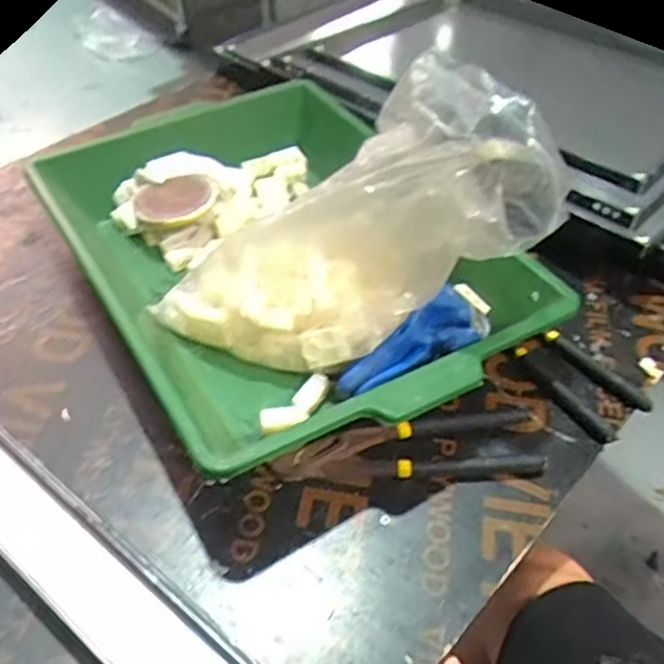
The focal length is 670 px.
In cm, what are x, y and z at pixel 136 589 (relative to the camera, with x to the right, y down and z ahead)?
(-13.9, 18.3, 47.4)

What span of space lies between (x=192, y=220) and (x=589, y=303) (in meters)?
0.442

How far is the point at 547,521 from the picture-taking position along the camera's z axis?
54.4cm

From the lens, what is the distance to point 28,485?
1.729 feet

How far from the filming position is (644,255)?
0.696 meters

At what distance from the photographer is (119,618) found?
46.0 centimetres

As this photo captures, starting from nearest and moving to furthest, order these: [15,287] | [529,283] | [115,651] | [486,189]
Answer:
[115,651] → [486,189] → [529,283] → [15,287]

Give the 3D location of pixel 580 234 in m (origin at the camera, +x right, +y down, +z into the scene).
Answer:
(0.274, -0.108, 0.734)

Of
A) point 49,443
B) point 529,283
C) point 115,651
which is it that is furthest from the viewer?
point 529,283

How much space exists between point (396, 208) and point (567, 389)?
0.241m

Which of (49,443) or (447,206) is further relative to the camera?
(49,443)

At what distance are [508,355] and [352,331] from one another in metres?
0.176

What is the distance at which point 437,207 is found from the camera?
52.6 cm

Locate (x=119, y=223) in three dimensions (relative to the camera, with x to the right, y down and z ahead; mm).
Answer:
(-243, -124, 763)

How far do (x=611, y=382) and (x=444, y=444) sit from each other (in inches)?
6.95

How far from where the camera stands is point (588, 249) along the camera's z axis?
0.742 m

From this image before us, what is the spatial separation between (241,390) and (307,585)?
0.195m

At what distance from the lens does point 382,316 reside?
0.582 meters

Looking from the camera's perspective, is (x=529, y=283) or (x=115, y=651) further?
(x=529, y=283)

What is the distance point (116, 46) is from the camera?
2541 millimetres

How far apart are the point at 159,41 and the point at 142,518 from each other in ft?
8.047

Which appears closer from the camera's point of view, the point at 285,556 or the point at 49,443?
the point at 285,556

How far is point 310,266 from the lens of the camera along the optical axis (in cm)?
61.2
